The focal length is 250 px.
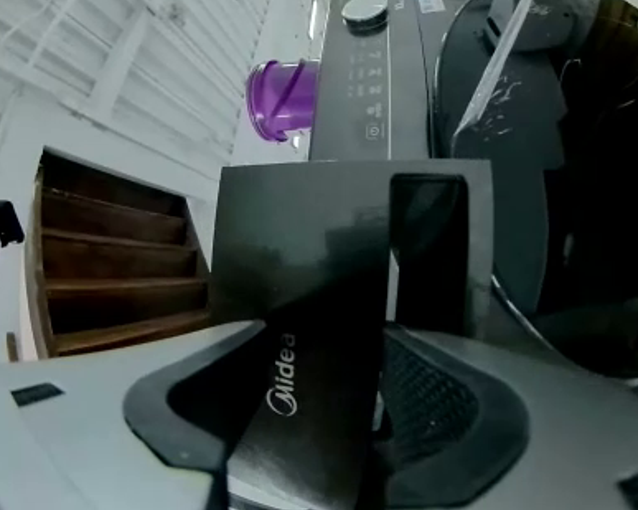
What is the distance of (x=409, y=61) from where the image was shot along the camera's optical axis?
229mm

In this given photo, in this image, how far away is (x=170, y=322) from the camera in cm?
145.4

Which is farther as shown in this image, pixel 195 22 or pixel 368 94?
pixel 195 22

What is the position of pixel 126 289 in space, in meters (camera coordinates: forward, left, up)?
(1.226, 1.072, -0.232)

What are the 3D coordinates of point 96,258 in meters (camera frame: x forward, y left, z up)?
(1.147, 1.236, -0.071)

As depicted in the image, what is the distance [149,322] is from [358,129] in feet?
5.307

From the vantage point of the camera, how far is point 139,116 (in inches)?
59.65

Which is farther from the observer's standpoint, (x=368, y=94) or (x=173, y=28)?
(x=173, y=28)

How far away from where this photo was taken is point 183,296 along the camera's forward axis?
5.537 ft

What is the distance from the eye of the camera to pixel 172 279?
166.2 cm

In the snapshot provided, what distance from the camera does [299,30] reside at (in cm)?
348.7

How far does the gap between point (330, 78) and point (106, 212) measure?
5.544ft

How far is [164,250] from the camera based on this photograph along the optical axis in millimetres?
1636

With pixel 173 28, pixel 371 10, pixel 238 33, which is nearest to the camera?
pixel 371 10

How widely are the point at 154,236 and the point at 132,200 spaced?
32.0cm

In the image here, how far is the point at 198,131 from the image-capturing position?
2.147 meters

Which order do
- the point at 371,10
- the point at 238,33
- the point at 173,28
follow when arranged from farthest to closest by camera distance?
the point at 238,33
the point at 173,28
the point at 371,10

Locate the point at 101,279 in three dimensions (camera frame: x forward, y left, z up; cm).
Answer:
(117.3, 121.5, -18.9)

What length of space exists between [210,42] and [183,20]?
2.796ft

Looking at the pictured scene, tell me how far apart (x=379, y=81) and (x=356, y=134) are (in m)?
0.075

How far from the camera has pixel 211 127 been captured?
90.99 inches

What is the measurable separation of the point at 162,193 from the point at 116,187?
0.432 meters

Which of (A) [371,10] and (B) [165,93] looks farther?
(B) [165,93]
